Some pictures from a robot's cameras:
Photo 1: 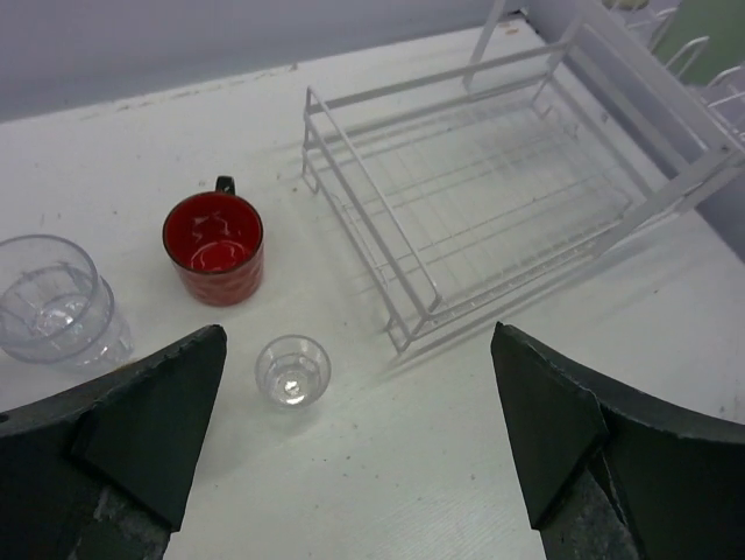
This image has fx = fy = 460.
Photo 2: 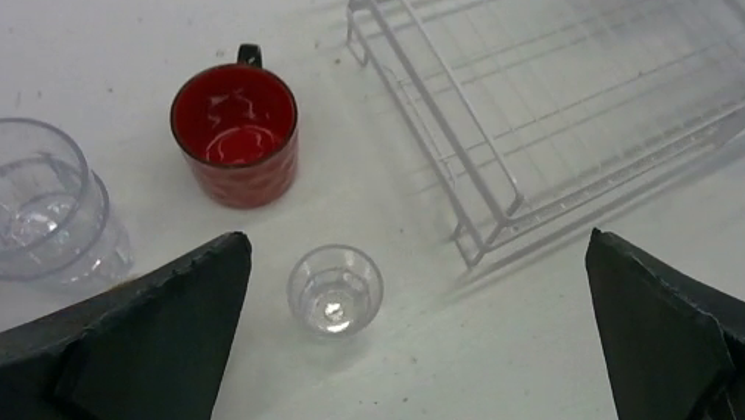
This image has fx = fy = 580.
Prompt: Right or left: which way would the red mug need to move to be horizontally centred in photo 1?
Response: right

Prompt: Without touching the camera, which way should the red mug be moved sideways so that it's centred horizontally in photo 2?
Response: right

